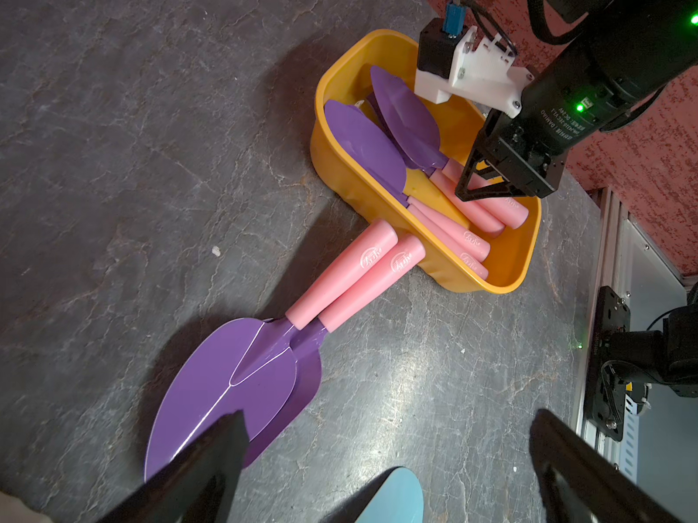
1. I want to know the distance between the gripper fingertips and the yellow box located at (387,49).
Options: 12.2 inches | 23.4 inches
12.2 inches
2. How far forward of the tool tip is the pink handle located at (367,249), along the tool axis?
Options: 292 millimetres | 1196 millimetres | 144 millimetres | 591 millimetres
144 millimetres
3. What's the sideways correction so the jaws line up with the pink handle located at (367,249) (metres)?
left 0.014 metres
